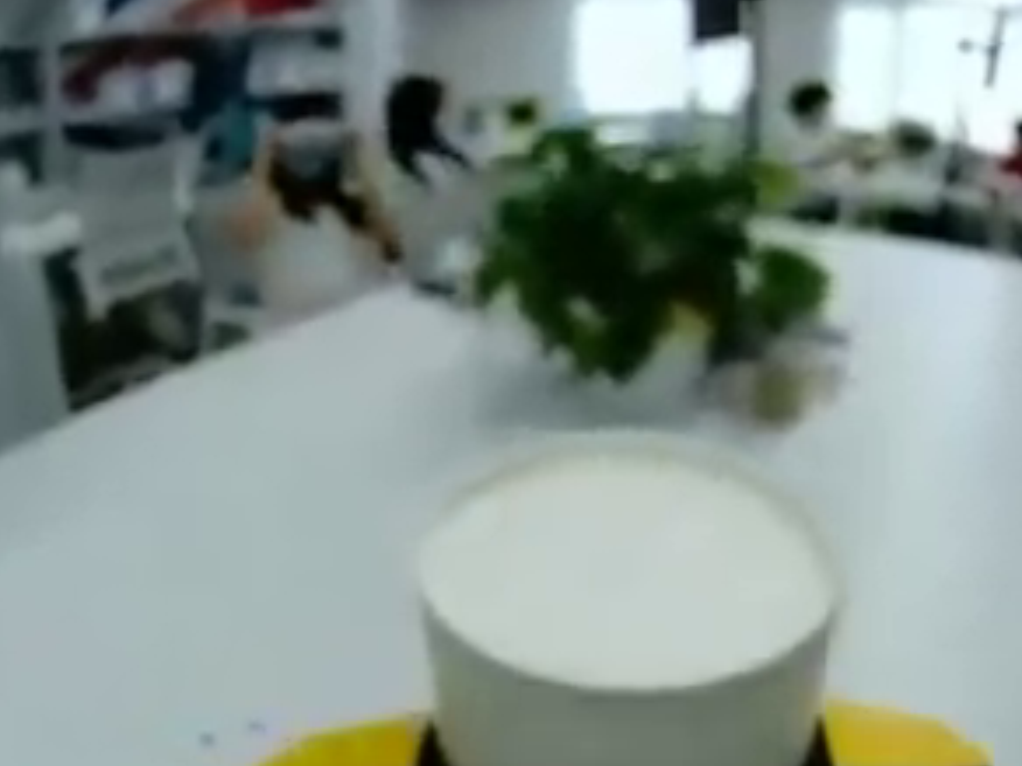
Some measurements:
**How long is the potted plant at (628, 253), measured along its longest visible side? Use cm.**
37.6 centimetres

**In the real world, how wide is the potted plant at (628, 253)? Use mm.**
243 millimetres

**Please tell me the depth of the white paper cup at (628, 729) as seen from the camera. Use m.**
0.069 metres

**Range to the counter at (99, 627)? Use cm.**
46.3 centimetres

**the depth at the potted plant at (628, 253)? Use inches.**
26.3 inches

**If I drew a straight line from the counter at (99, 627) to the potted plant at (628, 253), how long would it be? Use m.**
0.554 metres

